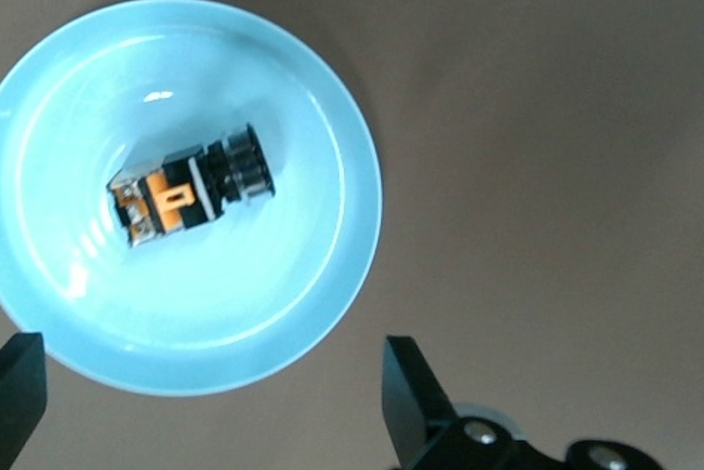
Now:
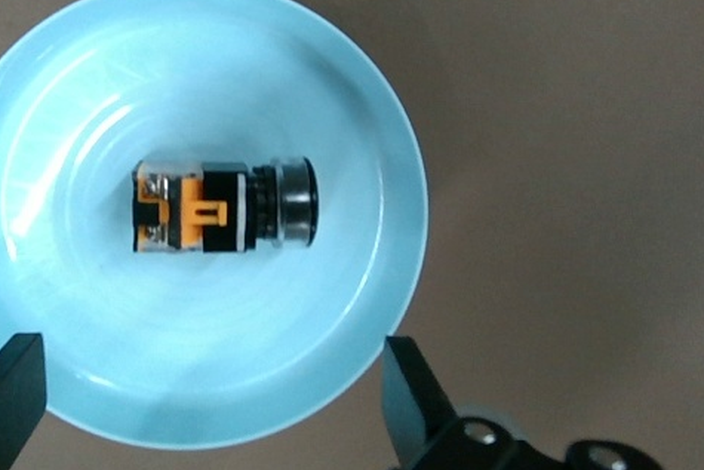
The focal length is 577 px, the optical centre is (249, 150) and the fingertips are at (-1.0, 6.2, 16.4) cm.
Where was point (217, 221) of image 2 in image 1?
[186, 202]
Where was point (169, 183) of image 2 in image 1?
[138, 184]
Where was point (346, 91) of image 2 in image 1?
[273, 57]
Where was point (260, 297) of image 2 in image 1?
[254, 252]
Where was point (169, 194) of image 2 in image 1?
[142, 193]
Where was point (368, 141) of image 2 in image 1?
[302, 89]
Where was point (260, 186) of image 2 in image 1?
[214, 160]
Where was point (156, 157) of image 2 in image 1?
[132, 161]
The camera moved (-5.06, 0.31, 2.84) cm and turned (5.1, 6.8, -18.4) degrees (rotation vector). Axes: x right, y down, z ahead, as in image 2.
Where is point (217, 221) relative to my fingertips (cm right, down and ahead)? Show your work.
In image 1: (186, 202)
Lens distortion: small
Without the rotation = (186, 202) rotated by (-5.1, -6.8, 18.4) degrees = (93, 221)
Parallax in x = 93 - 217 = -124 px
Pixels from centre = 93 - 249 = -156 px
Depth = (focal length * move right - pixels from centre * move ahead) / parallax = (577 * (-5.06) - (-156) * 2.84) / (-124) = (-2919.62 - (-443.04)) / (-124) = -2476.58 / (-124) = 20.0 cm
Right of the camera = (x - centre x) * depth / focal length = (217 - 249) * 20.0 / 577 = -1.1 cm
Down from the camera = (y - centre y) * depth / focal length = (221 - 150) * 20.0 / 577 = 2.5 cm
Offset = (right, down, depth) - fingertips = (-1.1, 2.5, 20.0) - (-1.0, 6.2, 16.4) = (-0.1, -3.7, 3.6) cm
Would the fingertips close on that exact spot? no
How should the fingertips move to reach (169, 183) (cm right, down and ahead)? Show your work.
In image 1: (138, 184)
Lens distortion: small
Without the rotation = (138, 184) rotated by (-5.1, -6.8, 18.4) degrees = (51, 187)
Parallax in x = 51 - 169 = -118 px
Pixels from centre = 51 - 249 = -198 px
Depth = (focal length * move right - pixels from centre * move ahead) / parallax = (577 * (-5.06) - (-198) * 2.84) / (-118) = (-2919.62 - (-562.32)) / (-118) = -2357.3 / (-118) = 20.0 cm
Right of the camera = (x - centre x) * depth / focal length = (169 - 249) * 20.0 / 577 = -2.8 cm
Down from the camera = (y - centre y) * depth / focal length = (183 - 150) * 20.0 / 577 = 1.1 cm
Offset = (right, down, depth) - fingertips = (-2.8, 1.1, 20.0) - (-1.0, 6.2, 16.4) = (-1.8, -5.1, 3.6) cm
Would the fingertips close on that exact spot? no
